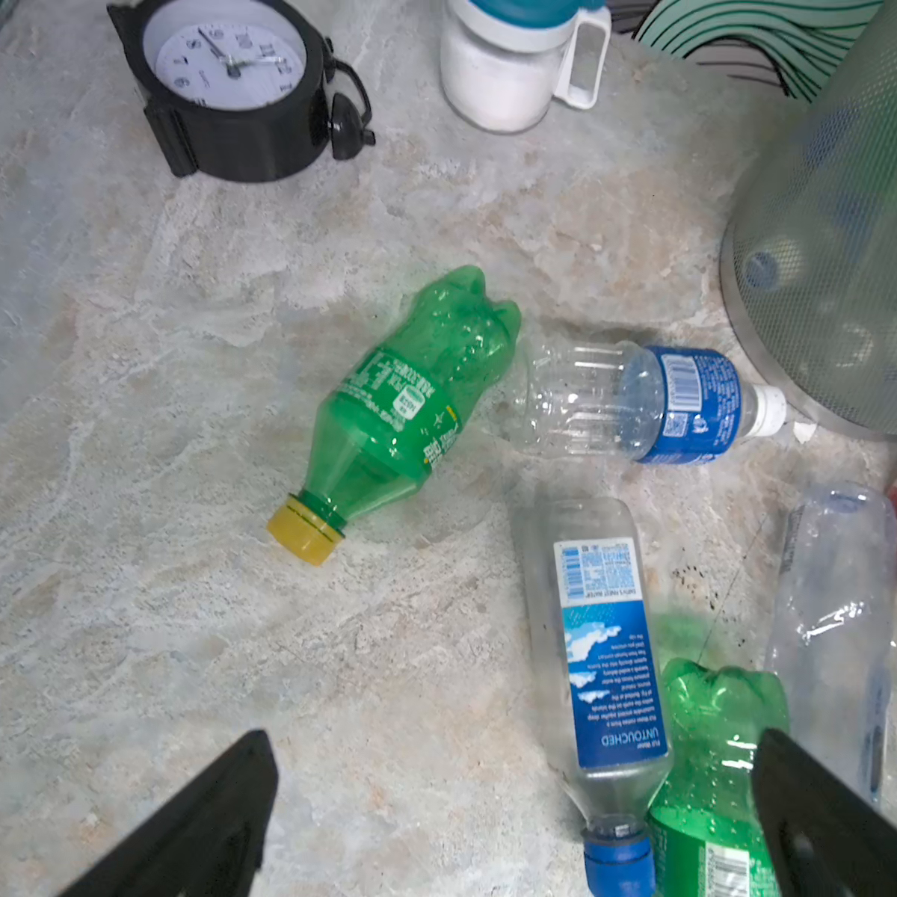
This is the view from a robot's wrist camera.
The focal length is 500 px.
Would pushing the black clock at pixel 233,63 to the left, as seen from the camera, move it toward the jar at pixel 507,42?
No.

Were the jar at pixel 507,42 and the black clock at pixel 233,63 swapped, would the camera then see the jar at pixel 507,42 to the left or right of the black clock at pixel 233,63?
Left.

